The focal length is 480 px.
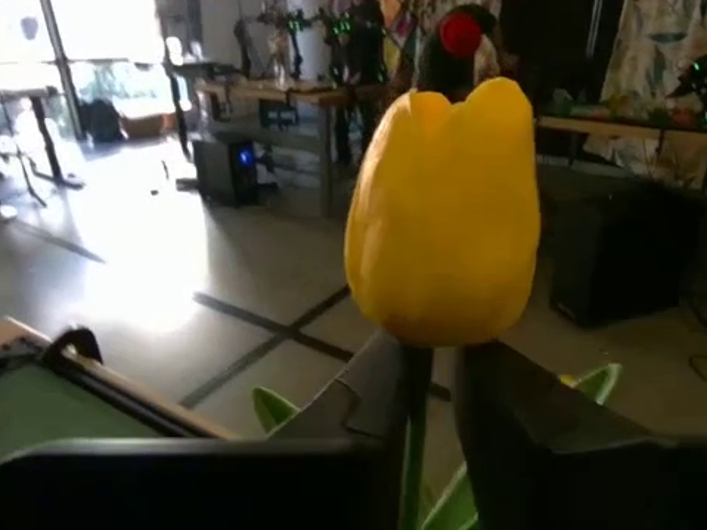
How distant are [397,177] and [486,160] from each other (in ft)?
0.050

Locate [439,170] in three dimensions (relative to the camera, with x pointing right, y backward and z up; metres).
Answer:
(0.015, -0.080, 0.016)

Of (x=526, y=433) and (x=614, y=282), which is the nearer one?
(x=526, y=433)

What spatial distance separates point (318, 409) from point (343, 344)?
2020mm

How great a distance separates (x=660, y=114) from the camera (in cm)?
237.9

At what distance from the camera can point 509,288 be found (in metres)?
0.082

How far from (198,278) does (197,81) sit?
1907 millimetres

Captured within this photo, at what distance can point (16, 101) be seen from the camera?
12.988 feet

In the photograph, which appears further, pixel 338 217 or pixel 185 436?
pixel 338 217

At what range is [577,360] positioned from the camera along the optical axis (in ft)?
6.574

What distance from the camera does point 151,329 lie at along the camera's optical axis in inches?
87.20

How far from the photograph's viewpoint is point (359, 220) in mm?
89

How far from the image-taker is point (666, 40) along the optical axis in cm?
385.3

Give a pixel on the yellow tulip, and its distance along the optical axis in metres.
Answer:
(439,214), 0.080 metres

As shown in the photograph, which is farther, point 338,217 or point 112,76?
point 112,76

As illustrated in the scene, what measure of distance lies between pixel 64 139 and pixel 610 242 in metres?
4.460

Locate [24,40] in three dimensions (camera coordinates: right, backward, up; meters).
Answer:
(-2.621, -3.995, 1.795)

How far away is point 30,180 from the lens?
3983 millimetres
